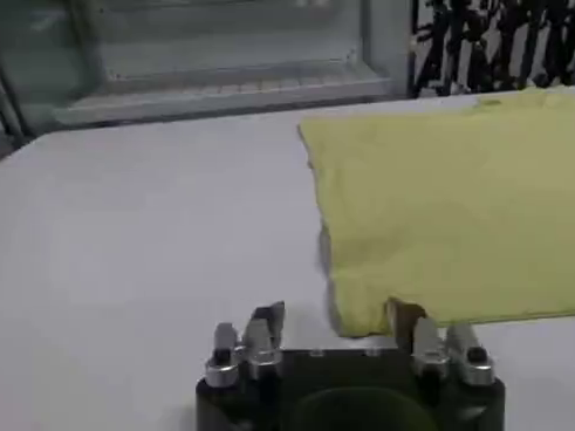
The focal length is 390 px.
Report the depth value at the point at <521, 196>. Around 32.7 cm.
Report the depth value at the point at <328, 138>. Around 49.2 cm.
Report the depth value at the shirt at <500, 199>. Around 32.4 cm.
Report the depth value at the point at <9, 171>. Around 49.7 cm.
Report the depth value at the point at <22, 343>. Around 23.9 cm.
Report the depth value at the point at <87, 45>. Around 128.5 cm.
